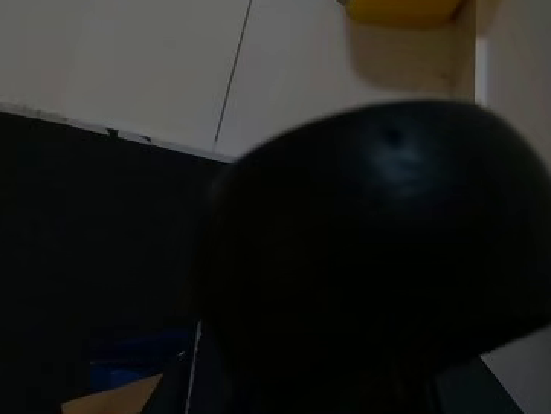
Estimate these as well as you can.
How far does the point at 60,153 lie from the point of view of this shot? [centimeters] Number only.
80
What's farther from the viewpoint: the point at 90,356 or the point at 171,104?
point at 171,104
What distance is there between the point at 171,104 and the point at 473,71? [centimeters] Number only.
42
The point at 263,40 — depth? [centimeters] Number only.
92
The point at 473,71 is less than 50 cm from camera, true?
Nope
